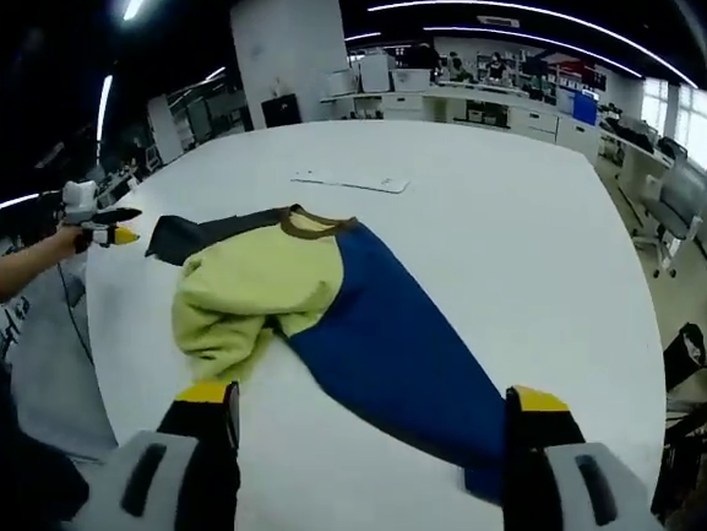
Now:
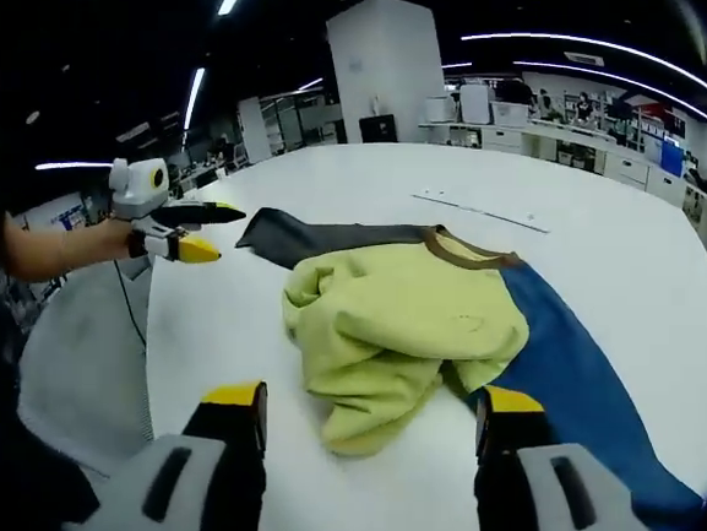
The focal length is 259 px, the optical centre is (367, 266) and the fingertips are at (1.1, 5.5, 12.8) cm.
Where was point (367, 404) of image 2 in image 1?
[215, 354]
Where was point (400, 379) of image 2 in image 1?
[236, 333]
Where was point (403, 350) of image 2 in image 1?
[233, 311]
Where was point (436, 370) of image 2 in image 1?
[262, 324]
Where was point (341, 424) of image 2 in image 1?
[202, 371]
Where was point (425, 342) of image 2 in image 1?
[248, 303]
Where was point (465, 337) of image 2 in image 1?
[282, 296]
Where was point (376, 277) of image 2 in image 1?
[226, 260]
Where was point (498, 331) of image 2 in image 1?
[309, 287]
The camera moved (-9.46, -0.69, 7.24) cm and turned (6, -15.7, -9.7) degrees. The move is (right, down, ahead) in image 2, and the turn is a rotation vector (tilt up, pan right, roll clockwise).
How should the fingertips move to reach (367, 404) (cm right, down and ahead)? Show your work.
Same point in image 1: (215, 354)
Lens distortion: too large to triangulate
Estimated depth ≈ 14.9 cm
Right of the camera ≈ 0.0 cm
Down from the camera ≈ 8.8 cm
Offset = (right, down, depth) − fingertips = (0.0, 8.8, 14.9) − (1.1, 5.5, 12.8) = (-1.1, 3.3, 2.1) cm
Between the fingers? no
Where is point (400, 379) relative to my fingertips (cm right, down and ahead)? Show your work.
Same point in image 1: (236, 333)
Lens distortion: too large to triangulate
Estimated depth ≈ 16.2 cm
Right of the camera ≈ 2.2 cm
Down from the camera ≈ 7.6 cm
Offset = (right, down, depth) − fingertips = (2.2, 7.6, 16.2) − (1.1, 5.5, 12.8) = (1.1, 2.1, 3.4) cm
Between the fingers? no
